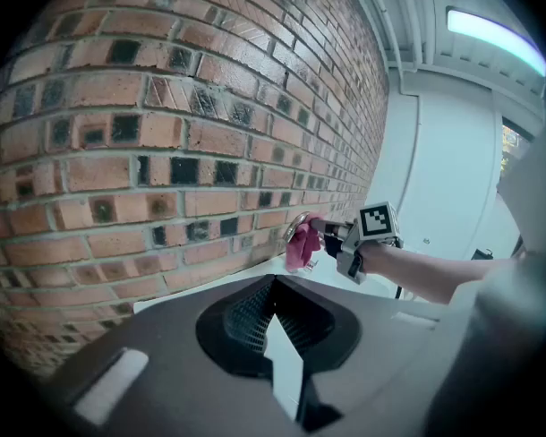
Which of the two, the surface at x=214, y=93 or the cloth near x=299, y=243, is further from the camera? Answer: The cloth near x=299, y=243.
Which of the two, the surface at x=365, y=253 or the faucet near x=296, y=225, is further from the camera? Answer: The faucet near x=296, y=225.
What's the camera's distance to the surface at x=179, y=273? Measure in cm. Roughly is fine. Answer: Around 26 centimetres.
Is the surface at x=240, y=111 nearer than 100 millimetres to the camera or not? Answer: Nope.
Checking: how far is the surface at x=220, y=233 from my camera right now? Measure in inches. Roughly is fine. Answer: Around 12 inches.
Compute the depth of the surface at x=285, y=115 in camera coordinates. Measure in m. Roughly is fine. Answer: Around 0.27 metres.
